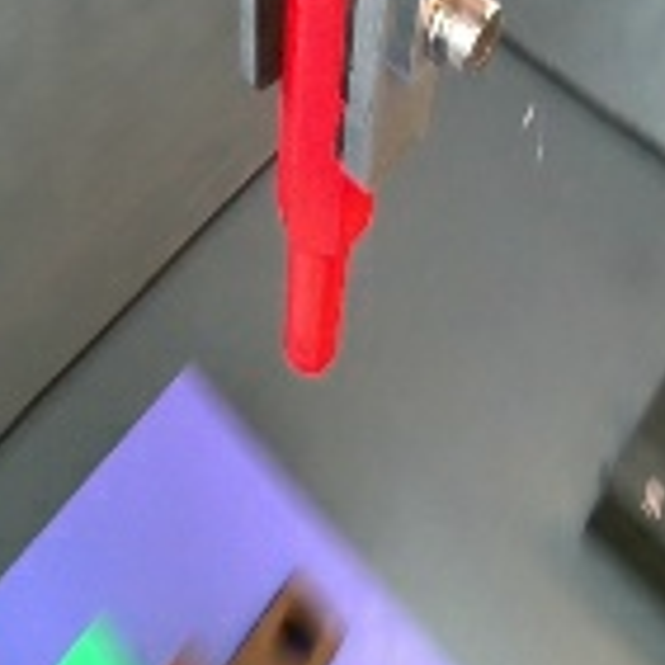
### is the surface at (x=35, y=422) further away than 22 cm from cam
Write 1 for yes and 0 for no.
1

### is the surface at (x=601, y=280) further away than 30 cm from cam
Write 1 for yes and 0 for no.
1

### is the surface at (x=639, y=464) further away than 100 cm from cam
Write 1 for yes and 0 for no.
0

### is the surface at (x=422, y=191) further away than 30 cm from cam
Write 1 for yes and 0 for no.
1

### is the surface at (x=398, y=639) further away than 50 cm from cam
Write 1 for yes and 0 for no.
0

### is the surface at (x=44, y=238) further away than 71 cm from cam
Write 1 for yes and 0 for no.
0

